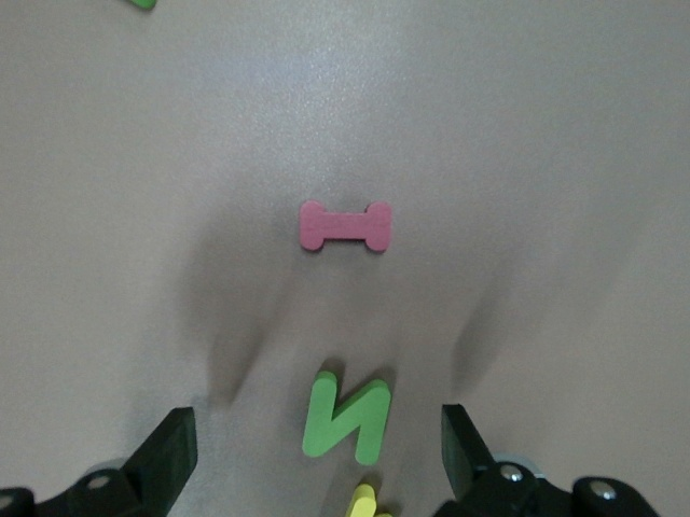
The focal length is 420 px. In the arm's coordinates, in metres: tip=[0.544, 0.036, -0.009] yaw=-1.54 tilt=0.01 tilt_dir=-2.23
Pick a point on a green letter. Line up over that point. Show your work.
Green letter: pixel (345, 418)
Going straight down, the gripper lands at: (319, 411)
Offset right in the picture ~ 0.010 m
Offset up in the picture ~ 0.001 m
Picture right, in the arm's axes = (cos(yaw), sin(yaw)) = (cos(-1.54), sin(-1.54)) = (0.031, -1.000)
Picture up, in the arm's axes = (-sin(yaw), cos(yaw)) = (1.000, 0.031)
Move = offset right * picture right + offset up * picture up = 0.010 * (0.031, -1.000) + 0.001 * (1.000, 0.031) = (0.001, -0.010) m
Target = tip + move = (0.544, 0.036) + (0.001, -0.010) = (0.545, 0.026) m
Distance to move = sqrt(0.001**2 + (-0.010)**2) = 0.010 m
Lined up to begin with (within 0.02 m)? 0.010 < 0.02, so yes
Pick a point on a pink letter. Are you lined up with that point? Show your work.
Pink letter: pixel (345, 226)
Going straight down, the gripper lands at: (319, 411)
Offset right in the picture ~ 0.011 m
Offset up in the picture ~ 0.073 m
Picture right, in the arm's axes = (cos(yaw), sin(yaw)) = (cos(-1.54), sin(-1.54)) = (0.031, -1.000)
Picture up, in the arm's axes = (-sin(yaw), cos(yaw)) = (1.000, 0.031)
Move = offset right * picture right + offset up * picture up = 0.011 * (0.031, -1.000) + 0.073 * (1.000, 0.031) = (0.073, -0.009) m
Target = tip + move = (0.544, 0.036) + (0.073, -0.009) = (0.617, 0.027) m
Distance to move = sqrt(0.073**2 + (-0.009)**2) = 0.074 m
Lined up (within 0.02 m)? 0.074 >= 0.02, so no
